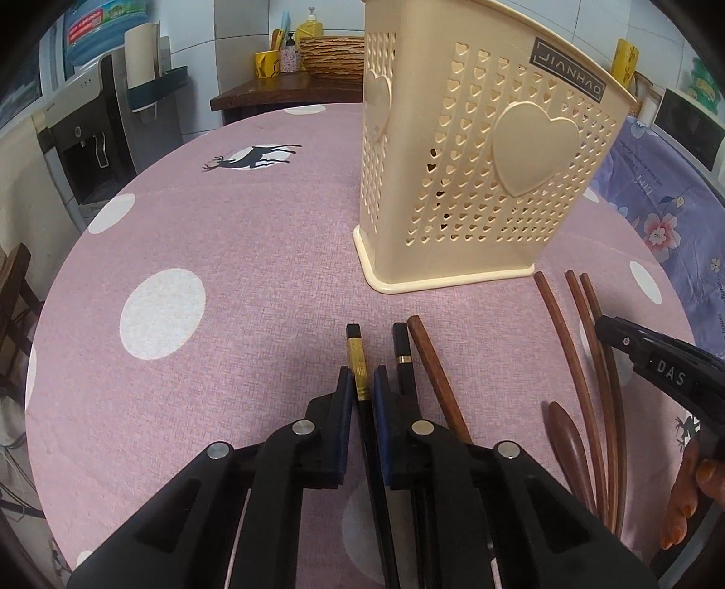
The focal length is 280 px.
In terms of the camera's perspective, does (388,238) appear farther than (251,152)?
No

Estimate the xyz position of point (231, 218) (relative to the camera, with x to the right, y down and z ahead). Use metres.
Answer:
(-0.106, -0.069, 0.199)

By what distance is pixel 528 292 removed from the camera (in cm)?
17.8

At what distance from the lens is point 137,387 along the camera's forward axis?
0.11 metres

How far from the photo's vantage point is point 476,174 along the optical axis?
0.10 meters

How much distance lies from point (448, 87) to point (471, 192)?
0.185 ft

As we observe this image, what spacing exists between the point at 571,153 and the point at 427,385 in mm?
143

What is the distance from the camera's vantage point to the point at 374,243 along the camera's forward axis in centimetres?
15.2

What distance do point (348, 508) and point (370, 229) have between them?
5.64 inches

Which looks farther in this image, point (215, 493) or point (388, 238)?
point (388, 238)

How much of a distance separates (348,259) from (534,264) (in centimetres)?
14.3

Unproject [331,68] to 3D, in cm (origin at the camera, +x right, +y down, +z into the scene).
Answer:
(-8.2, -59.9, 51.4)

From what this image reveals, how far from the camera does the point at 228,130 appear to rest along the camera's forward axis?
1.060 feet

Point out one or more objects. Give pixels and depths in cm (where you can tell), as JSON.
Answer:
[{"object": "cream perforated utensil holder", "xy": [476, 172], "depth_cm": 10.3}, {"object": "gold band", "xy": [356, 362]}, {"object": "wooden spoon", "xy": [566, 435], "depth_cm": 10.7}, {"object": "desk", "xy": [226, 236], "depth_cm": 18.7}, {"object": "brown wooden chopstick", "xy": [431, 362], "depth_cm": 13.6}]

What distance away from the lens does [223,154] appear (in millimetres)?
270

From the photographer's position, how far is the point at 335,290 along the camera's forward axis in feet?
0.54

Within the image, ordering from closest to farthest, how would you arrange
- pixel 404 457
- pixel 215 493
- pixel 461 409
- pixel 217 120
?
pixel 215 493 → pixel 404 457 → pixel 461 409 → pixel 217 120

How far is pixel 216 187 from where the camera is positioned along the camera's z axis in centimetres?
22.6
